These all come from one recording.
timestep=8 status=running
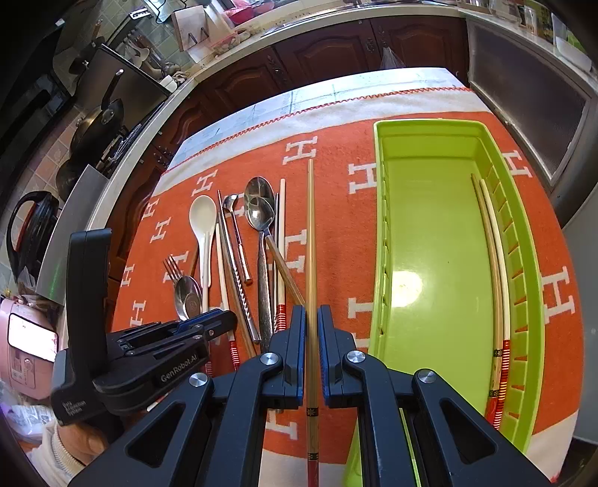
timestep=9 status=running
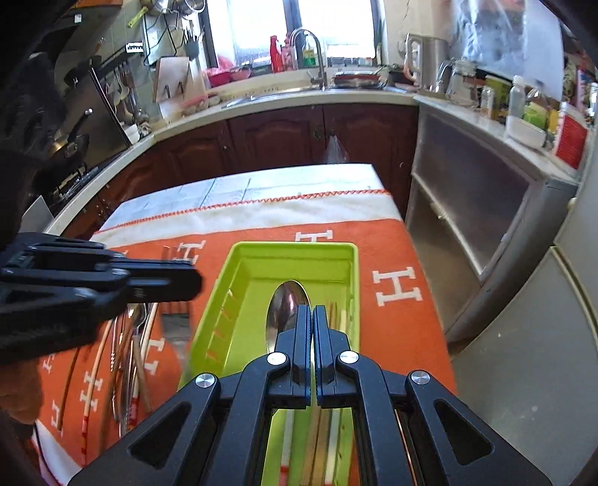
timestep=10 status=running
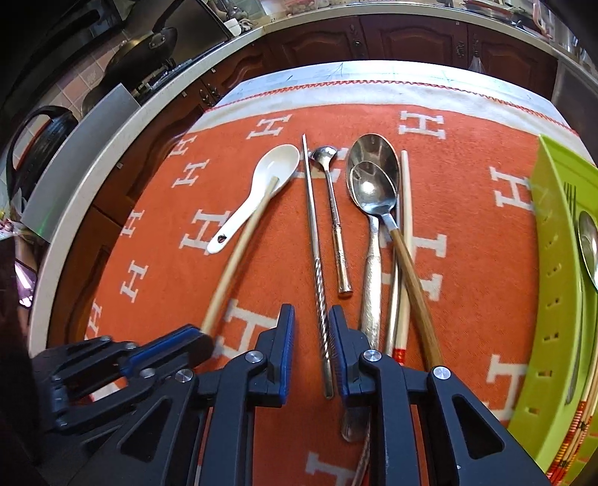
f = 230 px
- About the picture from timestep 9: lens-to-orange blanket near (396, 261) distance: 23.9 centimeters
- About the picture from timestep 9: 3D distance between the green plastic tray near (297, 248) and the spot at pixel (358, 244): 8.5 centimeters
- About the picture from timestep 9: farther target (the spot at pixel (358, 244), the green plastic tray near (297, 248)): The spot at pixel (358, 244)
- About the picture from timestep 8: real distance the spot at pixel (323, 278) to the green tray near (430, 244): 9.7 centimeters
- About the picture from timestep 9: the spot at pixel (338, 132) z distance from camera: 79.5 centimeters
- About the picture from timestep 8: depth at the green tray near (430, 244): 17.4 centimeters
